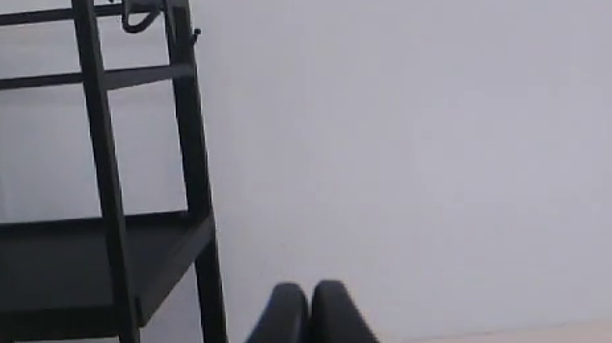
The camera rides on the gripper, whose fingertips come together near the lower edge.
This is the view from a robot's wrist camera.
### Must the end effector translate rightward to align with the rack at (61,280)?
no

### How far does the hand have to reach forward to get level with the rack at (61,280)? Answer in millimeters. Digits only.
315

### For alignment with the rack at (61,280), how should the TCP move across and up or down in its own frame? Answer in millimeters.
179 left and 180 down

